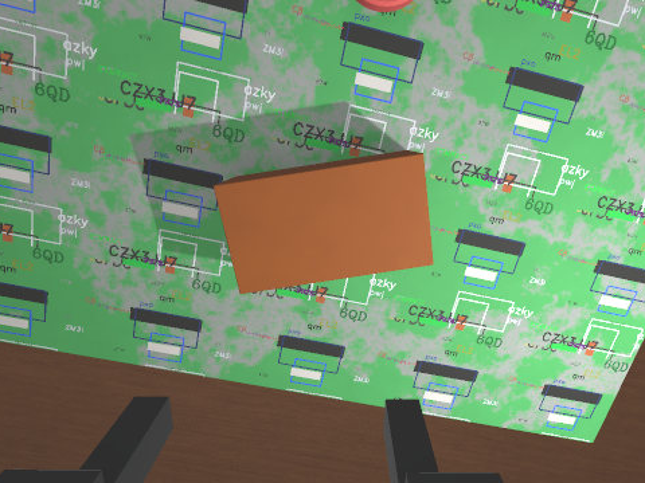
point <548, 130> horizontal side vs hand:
right
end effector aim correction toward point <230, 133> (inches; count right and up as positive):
(-4, 3)
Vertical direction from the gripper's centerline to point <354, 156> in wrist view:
up
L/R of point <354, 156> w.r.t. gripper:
right
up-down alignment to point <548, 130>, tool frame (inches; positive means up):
3
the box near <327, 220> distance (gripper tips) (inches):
10
